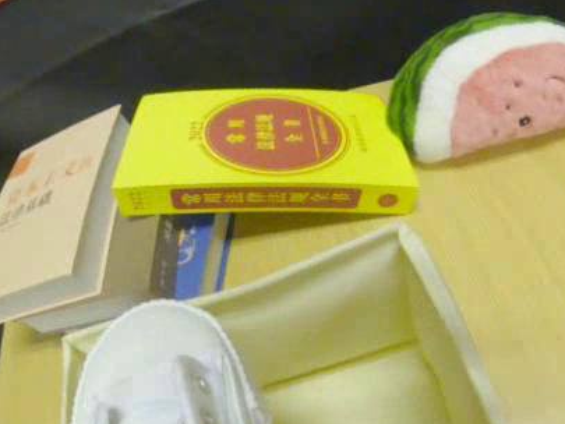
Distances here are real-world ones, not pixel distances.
As the crow flies, the spot at pixel (91,315) to the spot at pixel (18,190) is 22 cm.
Given the spot at pixel (25,24) and the spot at pixel (286,221), the farther one from the lens is the spot at pixel (25,24).
The spot at pixel (286,221) and the spot at pixel (25,24) sit about 51 cm from each other.
Along the camera's viewing axis, the spot at pixel (91,315) is 36 cm out.
The distance from the camera to the spot at pixel (18,190) comes out to 46 cm.
The spot at pixel (235,173) appears at a camera distance of 38 cm.
From the lens, the spot at pixel (187,66) is about 63 cm away.
